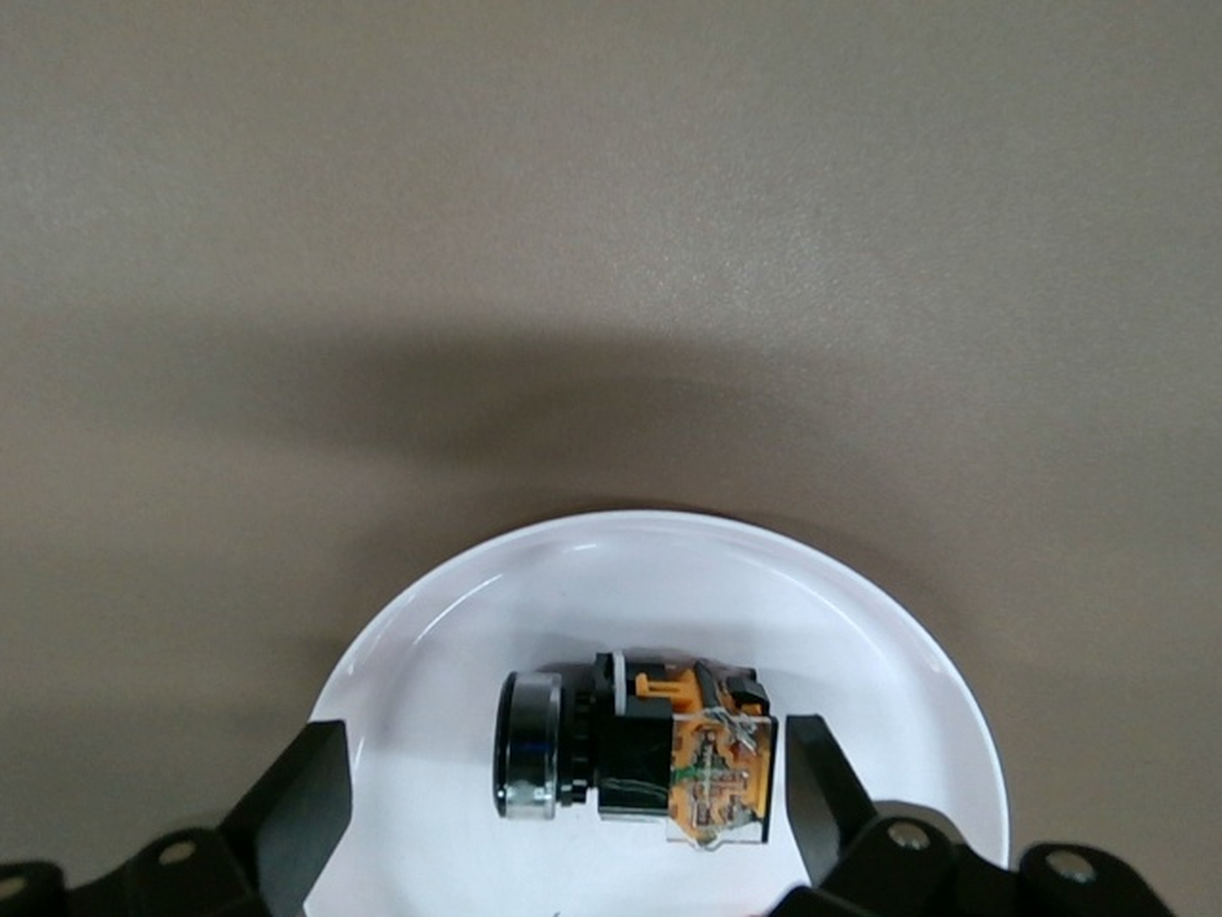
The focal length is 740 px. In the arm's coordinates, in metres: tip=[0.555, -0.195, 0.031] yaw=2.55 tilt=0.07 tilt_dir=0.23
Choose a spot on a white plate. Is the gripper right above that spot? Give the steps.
White plate: pixel (562, 591)
Where the gripper would land: (576, 680)
Offset right in the picture ≈ -0.004 m
Offset up in the picture ≈ 0.022 m
Picture right, in the arm's axes = (cos(yaw), sin(yaw)) = (cos(2.55), sin(2.55)) = (-0.830, 0.558)
Picture up, in the arm's axes = (-sin(yaw), cos(yaw)) = (-0.558, -0.830)
Move = offset right · picture right + offset up · picture up = -0.004 · (-0.830, 0.558) + 0.022 · (-0.558, -0.830) = (-0.009, -0.020) m
Goal = tip + move = (0.555, -0.195) + (-0.009, -0.020) = (0.546, -0.215) m
Distance to move = √((-0.009)² + (-0.020)²) = 0.022 m
Lined up (within 0.02 m)? 0.022 ≥ 0.02, so no
